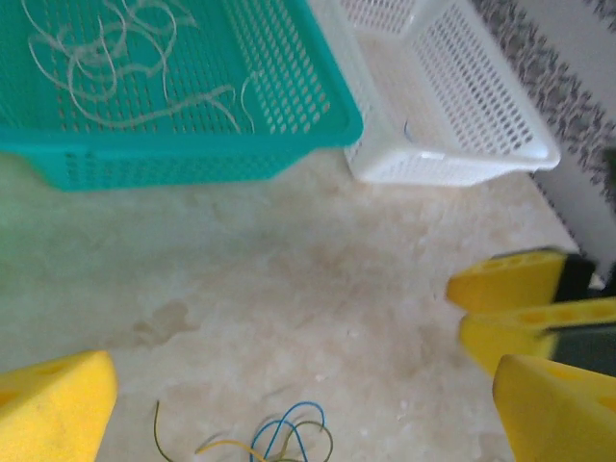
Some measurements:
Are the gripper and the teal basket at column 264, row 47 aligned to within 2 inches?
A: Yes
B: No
B
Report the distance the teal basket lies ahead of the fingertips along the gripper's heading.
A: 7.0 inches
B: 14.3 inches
B
